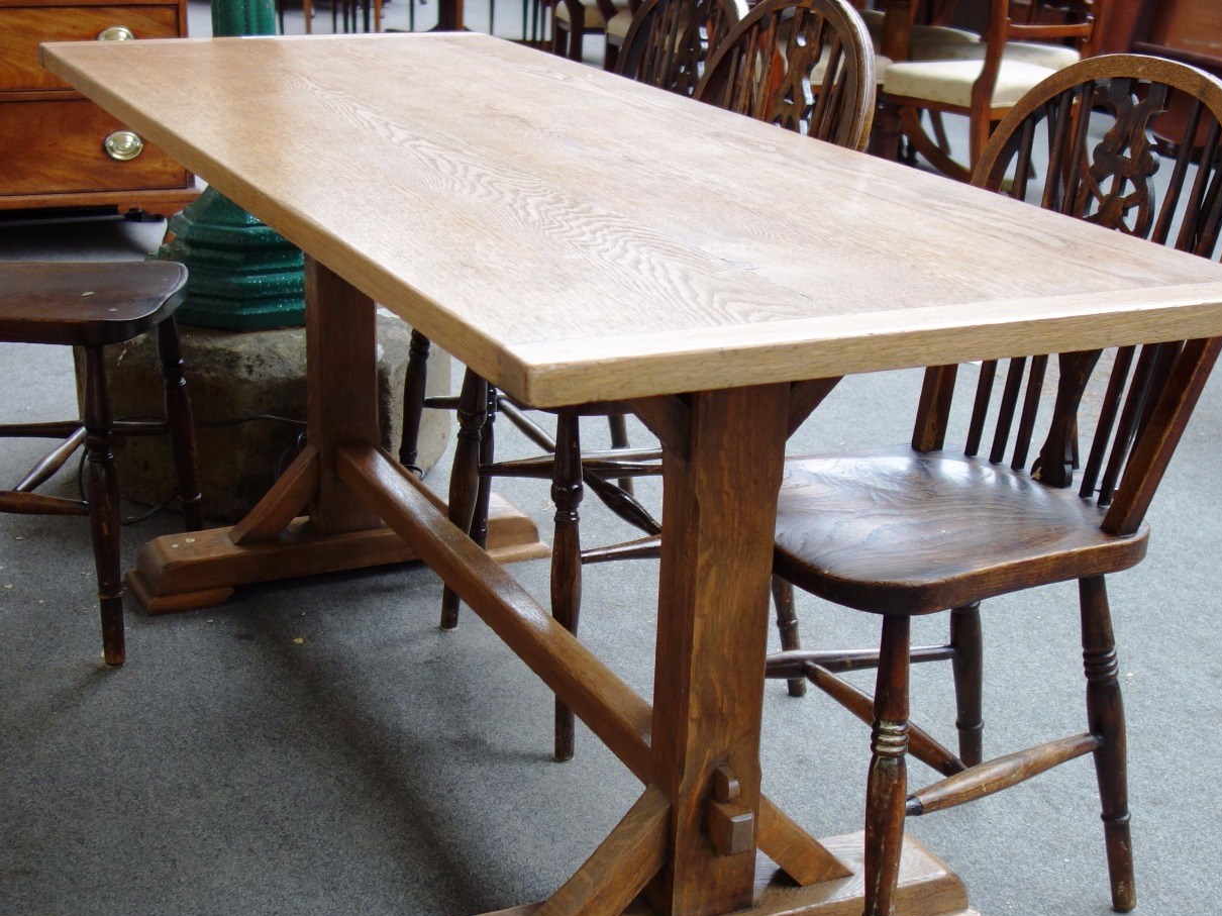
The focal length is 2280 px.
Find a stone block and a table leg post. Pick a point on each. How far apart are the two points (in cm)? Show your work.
Stone block: at (249, 395), depth ≈ 308.3 cm
Table leg post: at (714, 634), depth ≈ 205.4 cm
Difference in the image plane ≈ 67.3 cm
Depth difference = 308.3 − 205.4 = 102.9 cm
Straight-line distance = √(difference in the image plane² + depth difference²) = √(67.3² + 102.9²) = 123.0 cm
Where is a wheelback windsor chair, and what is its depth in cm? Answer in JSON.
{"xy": [1024, 467], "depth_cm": 240.5}
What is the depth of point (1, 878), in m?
2.28
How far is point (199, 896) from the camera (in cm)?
227.9
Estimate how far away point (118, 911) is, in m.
2.25
